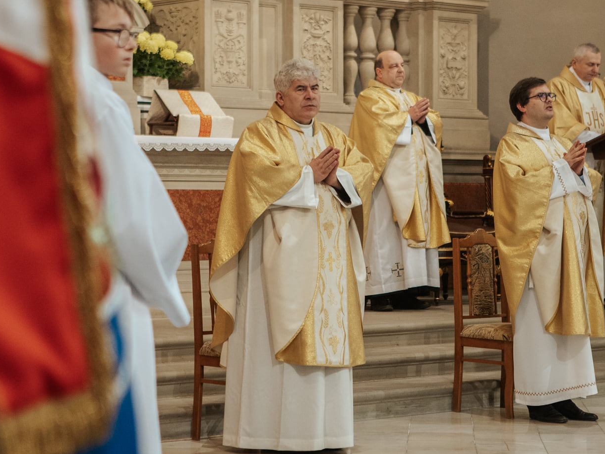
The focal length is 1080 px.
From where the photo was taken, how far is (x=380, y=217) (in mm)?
7866

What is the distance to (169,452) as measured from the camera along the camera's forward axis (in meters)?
5.34

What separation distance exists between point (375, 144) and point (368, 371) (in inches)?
76.8

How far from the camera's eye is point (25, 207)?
0.79 metres

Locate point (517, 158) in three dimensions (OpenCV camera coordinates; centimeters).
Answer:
(124, -40, 617)

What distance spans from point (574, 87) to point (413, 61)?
6.90 ft

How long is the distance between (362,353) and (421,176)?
288cm

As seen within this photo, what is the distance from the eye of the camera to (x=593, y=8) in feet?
33.4

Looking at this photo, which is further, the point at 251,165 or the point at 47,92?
the point at 251,165

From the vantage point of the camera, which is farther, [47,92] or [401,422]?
[401,422]

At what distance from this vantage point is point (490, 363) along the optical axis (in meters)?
6.53

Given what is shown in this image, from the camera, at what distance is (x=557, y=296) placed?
5.96 meters

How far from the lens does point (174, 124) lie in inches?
302

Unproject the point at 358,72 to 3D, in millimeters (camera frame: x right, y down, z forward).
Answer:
(525, -1442, 10038)

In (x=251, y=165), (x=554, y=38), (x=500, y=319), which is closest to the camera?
(x=251, y=165)

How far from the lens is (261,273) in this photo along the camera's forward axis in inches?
207

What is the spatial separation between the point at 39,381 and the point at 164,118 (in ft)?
23.1

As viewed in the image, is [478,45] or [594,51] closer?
[594,51]

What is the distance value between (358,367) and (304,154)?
1.67 metres

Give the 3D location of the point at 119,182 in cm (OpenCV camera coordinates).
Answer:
(-31, -8, 185)

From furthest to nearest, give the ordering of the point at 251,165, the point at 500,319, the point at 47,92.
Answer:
the point at 500,319
the point at 251,165
the point at 47,92

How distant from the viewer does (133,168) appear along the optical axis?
188cm

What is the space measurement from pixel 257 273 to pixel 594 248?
84.9 inches
